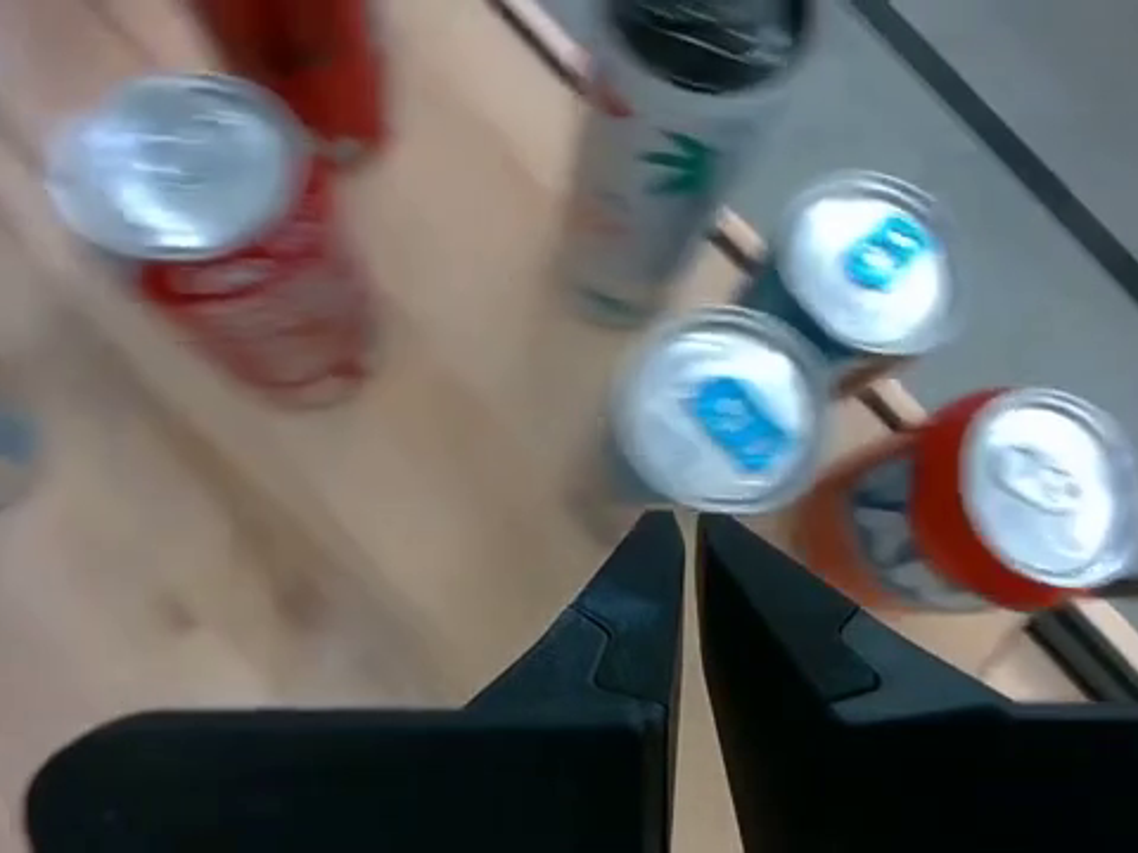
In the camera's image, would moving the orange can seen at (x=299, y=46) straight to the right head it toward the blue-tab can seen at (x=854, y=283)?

yes

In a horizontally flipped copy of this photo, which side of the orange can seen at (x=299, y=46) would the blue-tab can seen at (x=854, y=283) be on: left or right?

left

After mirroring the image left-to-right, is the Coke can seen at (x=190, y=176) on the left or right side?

right

